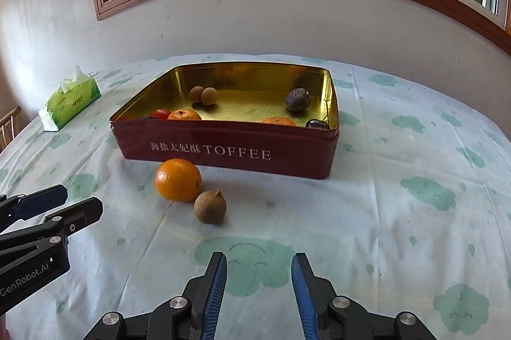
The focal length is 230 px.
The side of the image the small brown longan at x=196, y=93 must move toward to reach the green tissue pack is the left.
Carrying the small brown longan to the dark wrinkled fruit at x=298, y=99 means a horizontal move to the right in the frame.
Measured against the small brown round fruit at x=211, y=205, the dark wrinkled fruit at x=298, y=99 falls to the right in the image.
